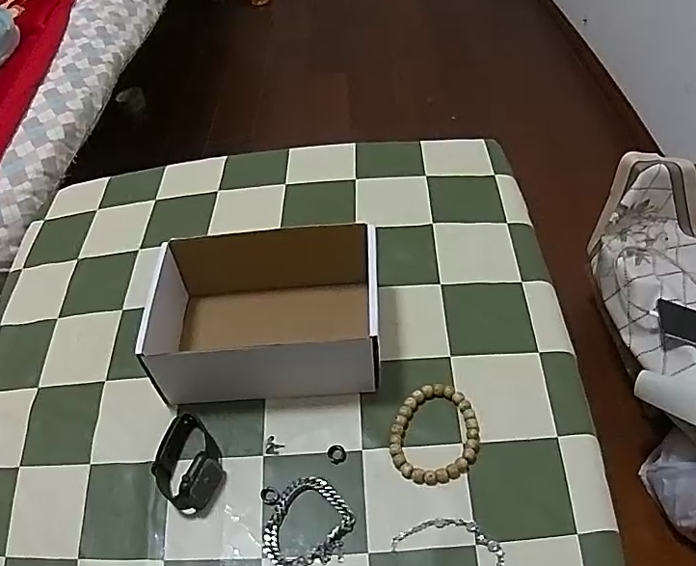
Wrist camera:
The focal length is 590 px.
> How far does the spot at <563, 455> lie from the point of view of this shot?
413 mm from the camera.
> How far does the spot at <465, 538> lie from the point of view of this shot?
378 mm from the camera.
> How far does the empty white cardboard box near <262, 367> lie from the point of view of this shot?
435 mm from the camera.
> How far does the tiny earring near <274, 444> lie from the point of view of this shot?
436 mm from the camera.
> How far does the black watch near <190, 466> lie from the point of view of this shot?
433 mm from the camera.
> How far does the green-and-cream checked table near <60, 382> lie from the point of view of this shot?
497 mm from the camera.
